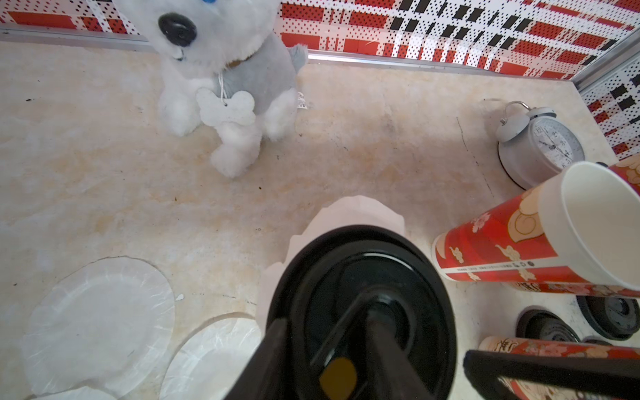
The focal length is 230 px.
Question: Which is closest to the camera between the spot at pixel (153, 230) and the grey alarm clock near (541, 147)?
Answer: the spot at pixel (153, 230)

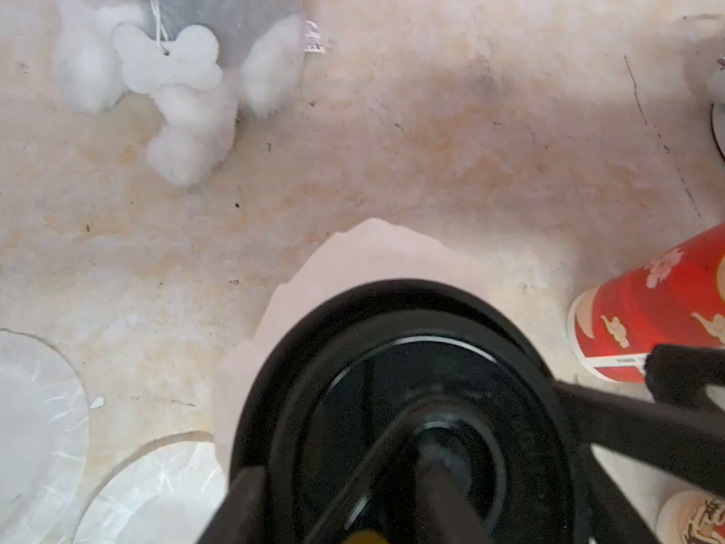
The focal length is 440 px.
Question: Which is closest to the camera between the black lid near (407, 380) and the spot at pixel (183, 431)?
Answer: the black lid near (407, 380)

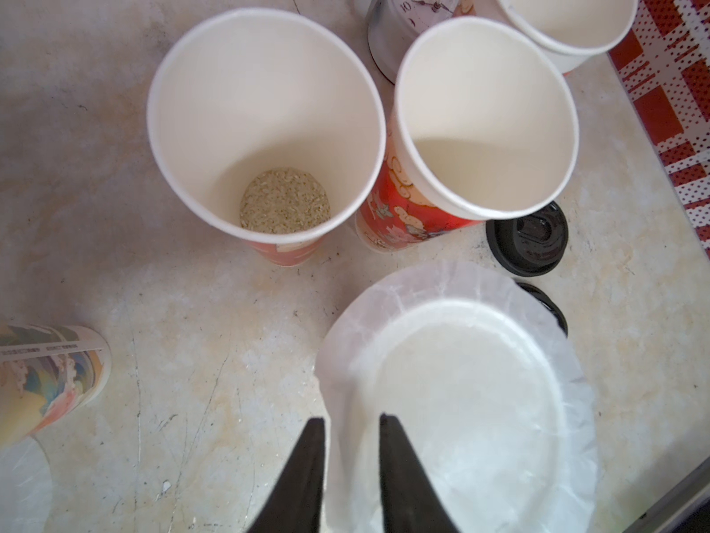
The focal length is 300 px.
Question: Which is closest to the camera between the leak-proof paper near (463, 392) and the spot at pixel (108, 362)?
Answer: the leak-proof paper near (463, 392)

